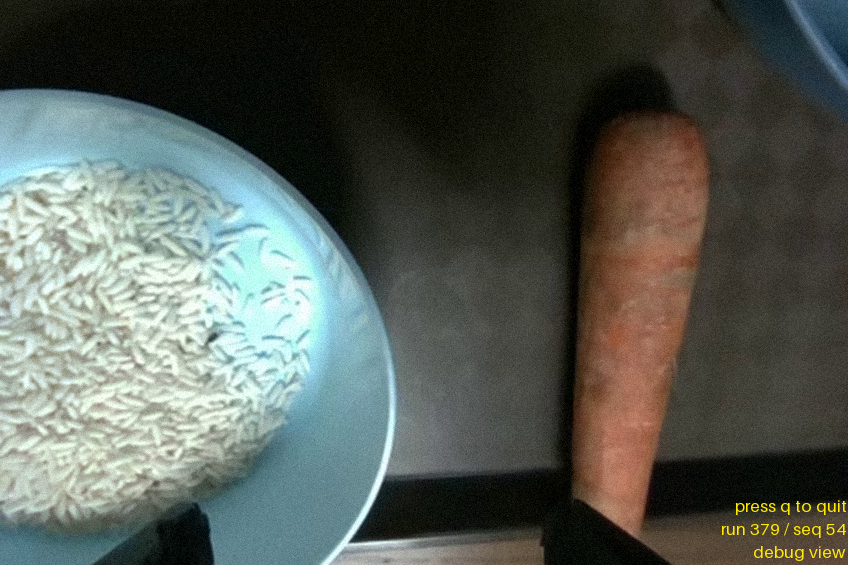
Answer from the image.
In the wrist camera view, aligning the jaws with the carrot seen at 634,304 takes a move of 0.06 metres right and 0.01 metres up.
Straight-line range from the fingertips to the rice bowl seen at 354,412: 0.05 metres.
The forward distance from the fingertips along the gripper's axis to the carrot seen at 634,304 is 0.06 metres.
